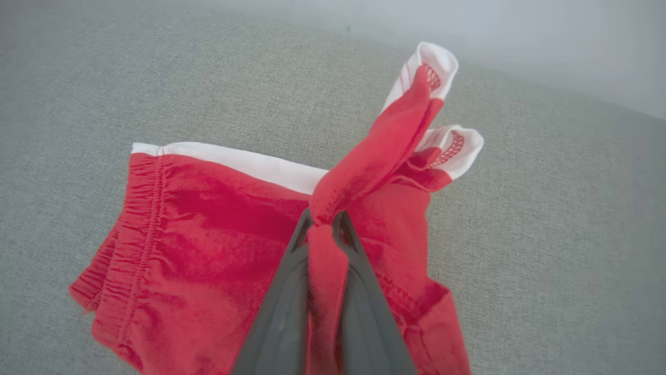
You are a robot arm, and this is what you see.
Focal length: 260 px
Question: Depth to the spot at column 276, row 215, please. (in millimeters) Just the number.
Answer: 159

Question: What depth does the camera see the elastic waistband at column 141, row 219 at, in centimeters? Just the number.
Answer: 15.0

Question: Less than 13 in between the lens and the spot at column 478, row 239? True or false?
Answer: True

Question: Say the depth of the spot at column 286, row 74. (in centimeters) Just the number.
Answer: 23.5

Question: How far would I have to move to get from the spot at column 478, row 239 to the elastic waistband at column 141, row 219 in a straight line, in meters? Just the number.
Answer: 0.231

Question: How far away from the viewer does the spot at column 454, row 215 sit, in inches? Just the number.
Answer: 7.7

